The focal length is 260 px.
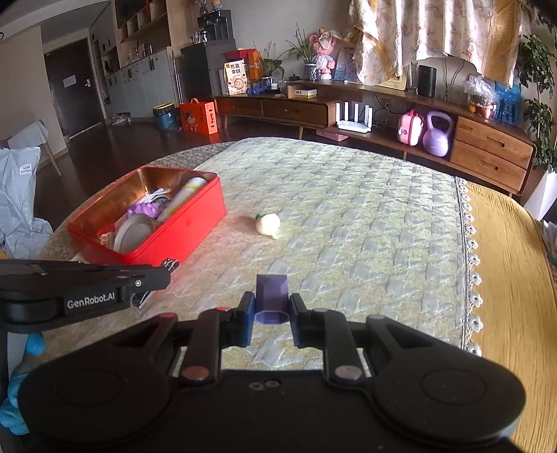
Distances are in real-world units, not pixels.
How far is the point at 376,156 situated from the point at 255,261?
380 millimetres

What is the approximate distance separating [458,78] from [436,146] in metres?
0.57

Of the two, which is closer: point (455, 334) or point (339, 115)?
point (455, 334)

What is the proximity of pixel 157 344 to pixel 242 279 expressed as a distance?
21.8cm

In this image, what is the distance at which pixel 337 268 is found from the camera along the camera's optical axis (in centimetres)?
28.7

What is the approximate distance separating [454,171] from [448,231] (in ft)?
4.45

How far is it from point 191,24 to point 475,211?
316.4 cm

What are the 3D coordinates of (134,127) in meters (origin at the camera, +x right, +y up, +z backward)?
(-2.012, 1.611, -3.140)

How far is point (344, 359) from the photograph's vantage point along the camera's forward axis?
0.206ft

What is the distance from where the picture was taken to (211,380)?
0.05 m

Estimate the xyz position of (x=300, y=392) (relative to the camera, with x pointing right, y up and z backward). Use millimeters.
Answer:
(6, -35, -51)

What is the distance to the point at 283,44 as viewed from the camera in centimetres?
175.1

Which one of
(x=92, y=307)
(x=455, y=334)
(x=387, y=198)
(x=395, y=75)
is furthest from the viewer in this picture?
(x=395, y=75)

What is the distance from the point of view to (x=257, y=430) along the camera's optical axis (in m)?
0.04

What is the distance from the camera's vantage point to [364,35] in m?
1.19

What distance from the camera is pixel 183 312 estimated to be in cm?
25.4

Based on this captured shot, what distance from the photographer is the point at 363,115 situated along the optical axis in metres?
1.60

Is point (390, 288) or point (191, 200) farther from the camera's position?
point (191, 200)

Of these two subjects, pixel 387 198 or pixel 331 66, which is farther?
pixel 331 66

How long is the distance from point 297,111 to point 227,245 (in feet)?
5.53

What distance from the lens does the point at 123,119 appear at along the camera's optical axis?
3613mm

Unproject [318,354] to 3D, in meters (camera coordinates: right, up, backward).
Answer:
(0.040, -0.103, -0.210)

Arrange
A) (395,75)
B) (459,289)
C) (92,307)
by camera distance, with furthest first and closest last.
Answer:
(395,75)
(459,289)
(92,307)
